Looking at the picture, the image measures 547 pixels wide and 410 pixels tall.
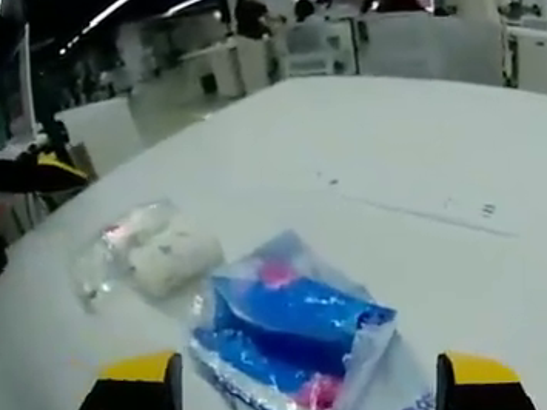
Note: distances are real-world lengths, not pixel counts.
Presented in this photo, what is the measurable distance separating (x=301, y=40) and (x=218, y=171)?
8.935 ft

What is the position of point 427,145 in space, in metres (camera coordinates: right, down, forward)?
(0.234, -0.093, 0.455)

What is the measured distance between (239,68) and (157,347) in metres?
4.025

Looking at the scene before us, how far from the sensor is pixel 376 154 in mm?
462

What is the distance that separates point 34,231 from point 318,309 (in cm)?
60.6

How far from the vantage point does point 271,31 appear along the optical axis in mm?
3245

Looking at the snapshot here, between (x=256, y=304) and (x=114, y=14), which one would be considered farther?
(x=114, y=14)

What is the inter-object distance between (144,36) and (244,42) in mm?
2440

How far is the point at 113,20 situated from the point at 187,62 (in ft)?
5.080

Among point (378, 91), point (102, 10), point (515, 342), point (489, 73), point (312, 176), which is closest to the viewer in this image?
point (515, 342)

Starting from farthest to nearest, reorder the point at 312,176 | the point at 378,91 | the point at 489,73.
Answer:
the point at 489,73, the point at 378,91, the point at 312,176

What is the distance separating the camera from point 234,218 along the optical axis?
407 mm

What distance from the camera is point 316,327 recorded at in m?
0.192

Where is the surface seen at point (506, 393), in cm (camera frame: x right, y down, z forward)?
(6.1, 5.0, 5.9)

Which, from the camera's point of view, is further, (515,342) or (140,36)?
(140,36)

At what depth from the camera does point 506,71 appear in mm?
2064

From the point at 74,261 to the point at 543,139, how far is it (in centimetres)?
76.3

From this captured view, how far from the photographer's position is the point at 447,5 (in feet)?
6.466

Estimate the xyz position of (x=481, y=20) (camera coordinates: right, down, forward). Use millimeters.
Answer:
(1448, -1340, 1705)

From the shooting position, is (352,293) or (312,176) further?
(312,176)

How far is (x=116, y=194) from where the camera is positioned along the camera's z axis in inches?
22.32

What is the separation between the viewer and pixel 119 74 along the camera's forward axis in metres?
4.643

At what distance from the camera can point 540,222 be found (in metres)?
0.262
